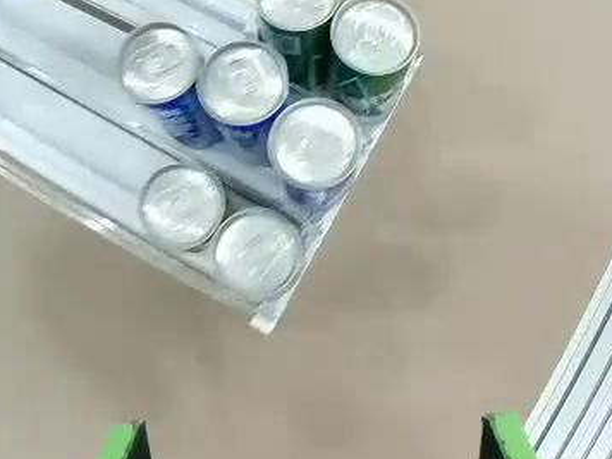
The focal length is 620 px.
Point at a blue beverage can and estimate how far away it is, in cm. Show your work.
Pixel: (243, 78)
Endpoints: (198, 84), (280, 110)
Size in the image = sqrt((280 - 198)^2 + (110 - 84)^2) = 86 px
True size ≈ 5.1 cm
Depth = focal length * true size / size in the image = 620 * 5.1 / 86 = 36.8 cm
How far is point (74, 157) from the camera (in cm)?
47.7
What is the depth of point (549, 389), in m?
0.606
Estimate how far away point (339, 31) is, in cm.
34.5
